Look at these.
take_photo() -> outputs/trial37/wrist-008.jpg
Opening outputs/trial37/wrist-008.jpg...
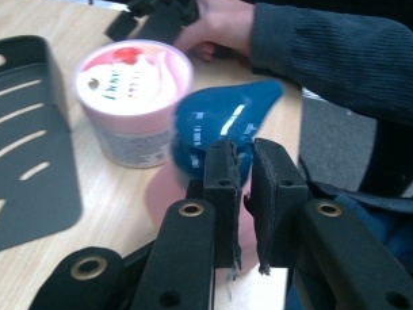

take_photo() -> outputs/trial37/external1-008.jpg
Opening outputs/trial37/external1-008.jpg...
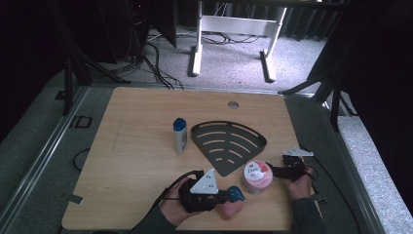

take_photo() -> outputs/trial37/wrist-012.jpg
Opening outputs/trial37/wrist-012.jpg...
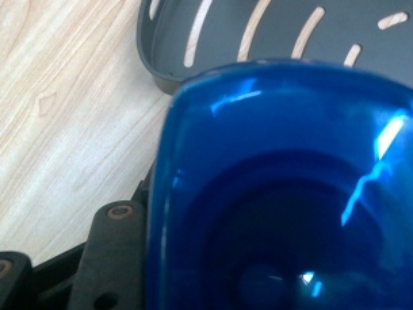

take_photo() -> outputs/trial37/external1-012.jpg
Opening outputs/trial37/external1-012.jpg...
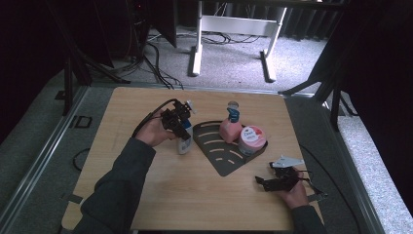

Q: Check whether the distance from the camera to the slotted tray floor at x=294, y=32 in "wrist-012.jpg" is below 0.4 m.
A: Yep.
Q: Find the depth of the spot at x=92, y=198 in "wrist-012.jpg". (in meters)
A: About 0.225 m.
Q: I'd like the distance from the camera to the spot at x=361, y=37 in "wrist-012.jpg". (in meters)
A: About 0.223 m.
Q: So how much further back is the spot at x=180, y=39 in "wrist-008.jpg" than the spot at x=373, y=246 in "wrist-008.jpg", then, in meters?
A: About 0.255 m.
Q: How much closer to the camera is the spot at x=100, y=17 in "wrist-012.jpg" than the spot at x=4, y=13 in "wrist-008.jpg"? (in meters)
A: 0.187 m.
